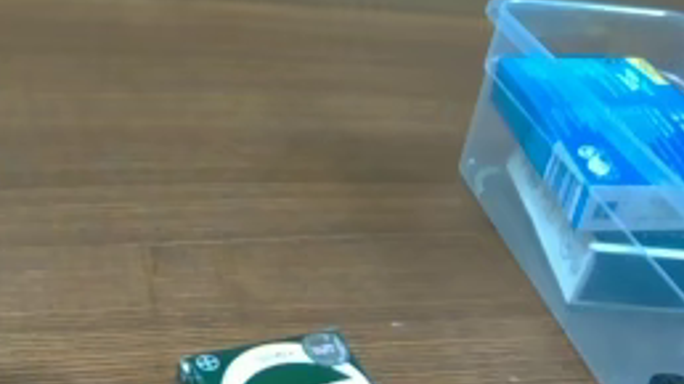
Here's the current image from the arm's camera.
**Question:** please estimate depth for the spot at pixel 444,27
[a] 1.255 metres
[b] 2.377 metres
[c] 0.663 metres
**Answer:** c

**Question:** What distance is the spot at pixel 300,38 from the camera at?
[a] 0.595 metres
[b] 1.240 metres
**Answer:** a

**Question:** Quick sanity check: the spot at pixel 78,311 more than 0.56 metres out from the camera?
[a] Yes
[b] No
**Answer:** b

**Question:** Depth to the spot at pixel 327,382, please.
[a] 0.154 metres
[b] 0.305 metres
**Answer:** b

